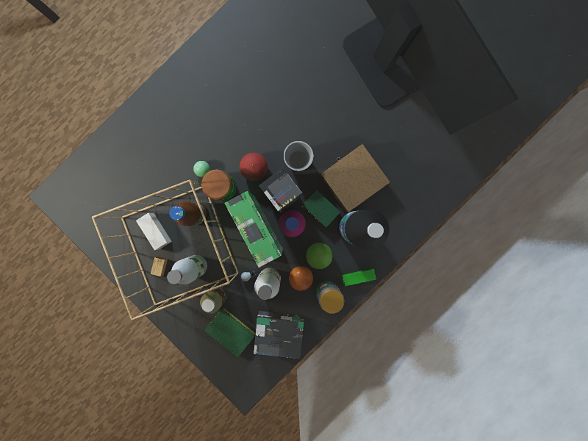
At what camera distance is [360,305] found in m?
2.098

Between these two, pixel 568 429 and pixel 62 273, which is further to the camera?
pixel 62 273

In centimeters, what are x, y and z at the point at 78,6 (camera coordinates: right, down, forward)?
(-100.7, -99.6, 208.1)

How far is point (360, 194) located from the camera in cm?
115.9

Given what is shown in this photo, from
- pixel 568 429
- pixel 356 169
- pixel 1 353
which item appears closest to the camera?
pixel 568 429

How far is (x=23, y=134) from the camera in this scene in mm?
2080

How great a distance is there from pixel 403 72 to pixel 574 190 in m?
0.627

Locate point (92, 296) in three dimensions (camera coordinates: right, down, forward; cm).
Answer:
(-94.4, 35.6, 208.5)

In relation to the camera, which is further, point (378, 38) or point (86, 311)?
point (86, 311)

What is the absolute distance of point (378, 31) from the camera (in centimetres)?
119.7

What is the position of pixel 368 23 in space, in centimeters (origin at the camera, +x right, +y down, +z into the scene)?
(20.0, -52.8, 119.7)

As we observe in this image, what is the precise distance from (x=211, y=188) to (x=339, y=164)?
334mm

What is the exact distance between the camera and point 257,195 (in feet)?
3.956

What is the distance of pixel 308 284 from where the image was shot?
1156 mm

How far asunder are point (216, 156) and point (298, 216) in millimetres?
312

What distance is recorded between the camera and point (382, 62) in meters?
1.164

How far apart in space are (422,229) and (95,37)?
1.776 metres

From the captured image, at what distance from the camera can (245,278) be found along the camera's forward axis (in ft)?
3.880

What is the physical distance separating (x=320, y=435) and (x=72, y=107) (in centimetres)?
177.9

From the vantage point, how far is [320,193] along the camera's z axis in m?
1.176

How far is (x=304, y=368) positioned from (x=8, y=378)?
1386 millimetres

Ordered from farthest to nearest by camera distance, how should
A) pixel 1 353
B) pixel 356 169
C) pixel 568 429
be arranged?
pixel 1 353 > pixel 356 169 > pixel 568 429
